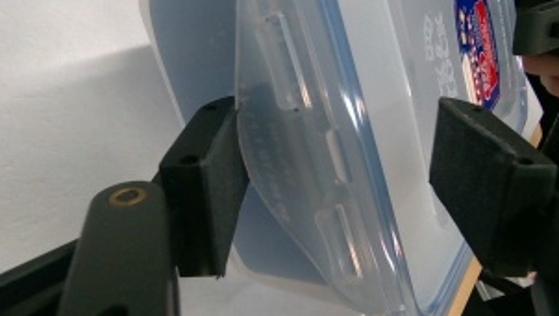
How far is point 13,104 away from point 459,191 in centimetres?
12.2

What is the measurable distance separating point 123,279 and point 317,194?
0.052 metres

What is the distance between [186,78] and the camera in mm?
127

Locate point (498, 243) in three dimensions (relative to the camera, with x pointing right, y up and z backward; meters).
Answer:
(0.044, -0.017, -0.078)

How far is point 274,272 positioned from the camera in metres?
0.141

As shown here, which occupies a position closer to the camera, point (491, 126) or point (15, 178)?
point (491, 126)

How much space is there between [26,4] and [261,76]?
3.44 inches

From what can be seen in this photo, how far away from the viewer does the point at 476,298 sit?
1.382 ft

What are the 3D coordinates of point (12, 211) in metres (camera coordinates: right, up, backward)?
(-0.069, -0.014, -0.110)

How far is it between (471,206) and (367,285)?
3.5cm

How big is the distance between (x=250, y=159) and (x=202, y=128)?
0.019 meters

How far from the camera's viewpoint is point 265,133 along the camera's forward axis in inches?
3.94

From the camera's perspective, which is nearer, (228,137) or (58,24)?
(228,137)

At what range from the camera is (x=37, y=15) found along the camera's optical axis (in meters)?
0.130

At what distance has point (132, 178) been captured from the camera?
0.133 m

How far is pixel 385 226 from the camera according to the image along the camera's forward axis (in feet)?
0.311

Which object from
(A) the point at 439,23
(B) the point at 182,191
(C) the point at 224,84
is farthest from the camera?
(A) the point at 439,23

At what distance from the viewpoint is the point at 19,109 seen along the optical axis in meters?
0.119

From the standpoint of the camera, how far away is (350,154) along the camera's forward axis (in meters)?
0.090

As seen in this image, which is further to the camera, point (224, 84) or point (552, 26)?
point (552, 26)

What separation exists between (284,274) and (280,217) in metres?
0.036

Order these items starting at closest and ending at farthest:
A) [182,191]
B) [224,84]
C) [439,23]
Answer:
1. [182,191]
2. [224,84]
3. [439,23]

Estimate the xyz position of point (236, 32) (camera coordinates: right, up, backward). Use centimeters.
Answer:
(-1.0, 3.1, -9.7)
